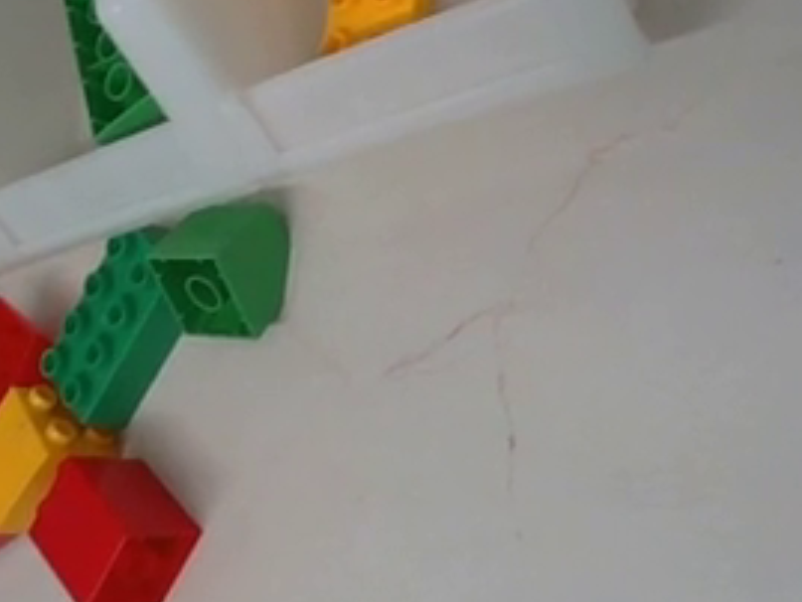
Q1. Toward the green brick @ column 222, row 263, does the red lego @ column 114, row 531 need to move up or down in the image?
A1. up

Q2. Does the green brick @ column 222, row 263 measure under 2.3 cm across? Write 1 for yes and 0 for no.
A2. 0

Q3. Does the width of the red lego @ column 114, row 531 fall short of 8 cm? Write 1 for yes and 0 for no.
A3. 1

Q4. To be centred horizontally in the shot, must the red lego @ column 114, row 531 move to the right or to the left?
A4. right

